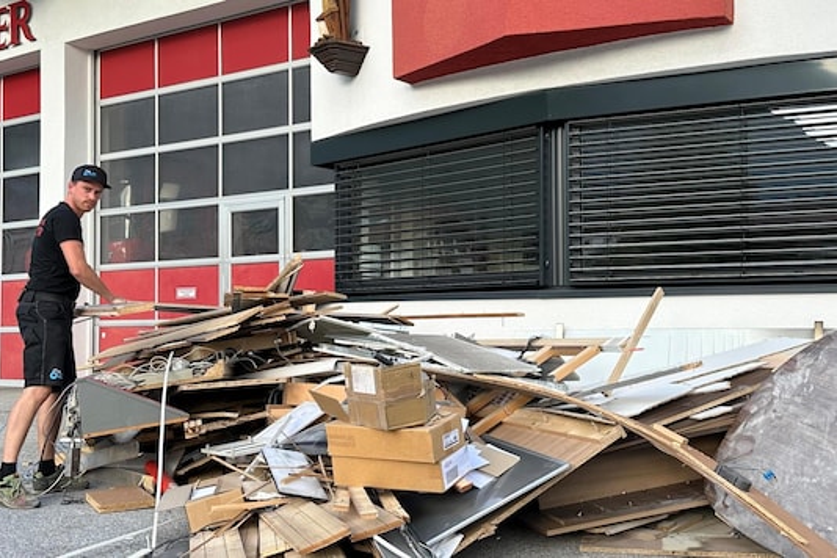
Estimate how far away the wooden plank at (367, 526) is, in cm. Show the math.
Edges: (328, 513), (399, 517)
Actual size ≈ 27.9 cm
Apparent size = √((399 - 328)² + (517 - 513)²) = 71 px
Focal length ≈ 810 px
Depth = focal length × actual size / apparent size = 810 × 27.9 / 71 = 318.3 cm
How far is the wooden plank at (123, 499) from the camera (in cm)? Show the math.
Edges: (86, 502), (152, 496)
Actual size ≈ 36.8 cm
Apparent size = √((152 - 86)² + (502 - 496)²) = 66 px
Depth = focal length × actual size / apparent size = 810 × 36.8 / 66 = 451.6 cm
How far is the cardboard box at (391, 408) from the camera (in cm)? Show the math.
Edges: (347, 417), (435, 401)
Actual size ≈ 37.2 cm
Apparent size = √((435 - 347)² + (417 - 401)²) = 89 px
Depth = focal length × actual size / apparent size = 810 × 37.2 / 89 = 338.6 cm
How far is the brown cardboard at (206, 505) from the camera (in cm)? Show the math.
Edges: (186, 516), (244, 500)
Actual size ≈ 26.2 cm
Apparent size = √((244 - 186)² + (516 - 500)²) = 60 px
Depth = focal length × actual size / apparent size = 810 × 26.2 / 60 = 353.7 cm
